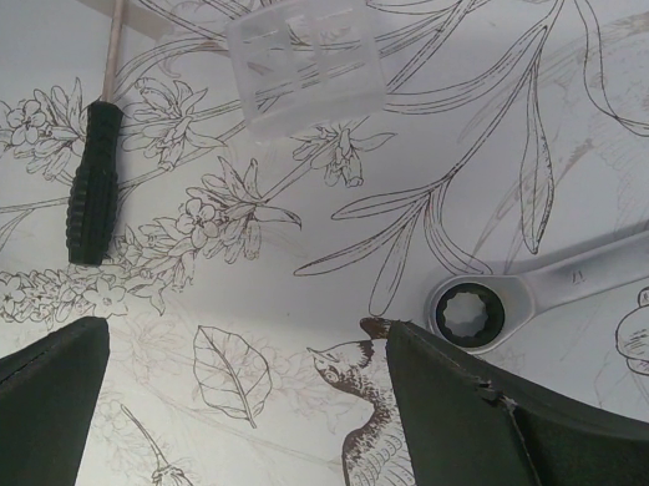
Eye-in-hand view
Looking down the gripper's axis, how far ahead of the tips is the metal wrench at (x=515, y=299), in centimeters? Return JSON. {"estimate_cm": 3.3}
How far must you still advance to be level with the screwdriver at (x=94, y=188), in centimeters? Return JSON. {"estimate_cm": 8.4}
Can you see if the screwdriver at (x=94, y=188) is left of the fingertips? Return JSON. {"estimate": true}
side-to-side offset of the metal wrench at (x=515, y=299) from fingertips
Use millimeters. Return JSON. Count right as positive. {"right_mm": 108}
